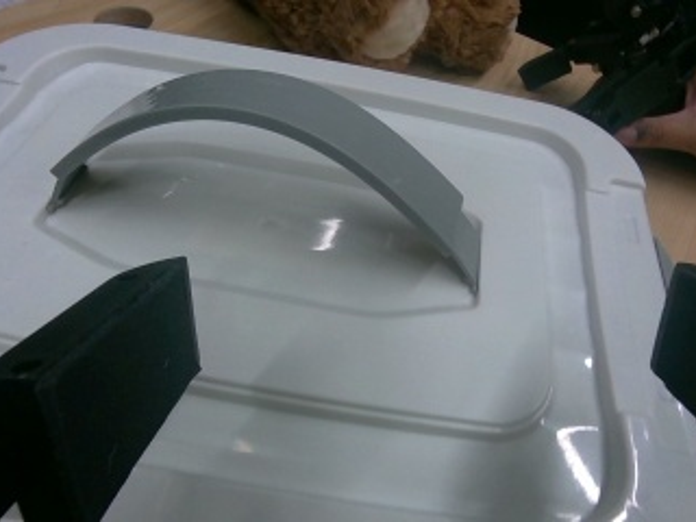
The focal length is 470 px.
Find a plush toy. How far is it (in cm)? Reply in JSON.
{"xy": [373, 33], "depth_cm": 28.3}
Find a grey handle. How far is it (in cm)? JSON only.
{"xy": [259, 98], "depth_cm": 11.0}
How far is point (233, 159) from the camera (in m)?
0.157
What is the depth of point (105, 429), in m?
0.062
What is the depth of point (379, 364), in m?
0.122
